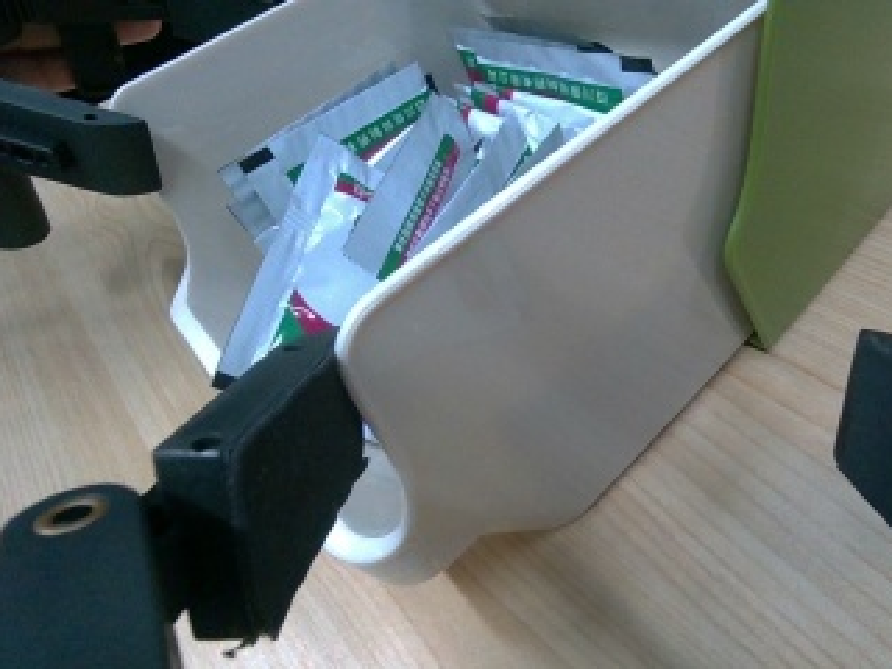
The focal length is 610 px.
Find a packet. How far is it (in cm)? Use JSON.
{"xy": [436, 157], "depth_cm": 18.5}
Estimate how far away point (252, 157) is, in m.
0.19
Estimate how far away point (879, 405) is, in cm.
8.7
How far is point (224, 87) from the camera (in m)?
0.17
